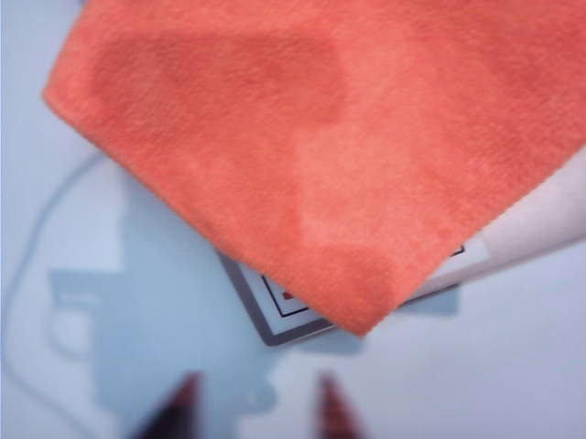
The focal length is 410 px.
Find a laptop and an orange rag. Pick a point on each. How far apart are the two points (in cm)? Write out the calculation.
Laptop: pixel (548, 219), depth ≈ 14.6 cm
Orange rag: pixel (336, 139), depth ≈ 13.9 cm
Difference in the image plane ≈ 7.9 cm
Depth difference = 14.6 − 13.9 = 0.7 cm
Distance = √(difference in the image plane² + depth difference²) = √(7.9² + 0.7²) = 7.9 cm
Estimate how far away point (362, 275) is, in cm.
14.4
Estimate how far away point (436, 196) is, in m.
0.135
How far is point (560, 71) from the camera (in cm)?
11.6
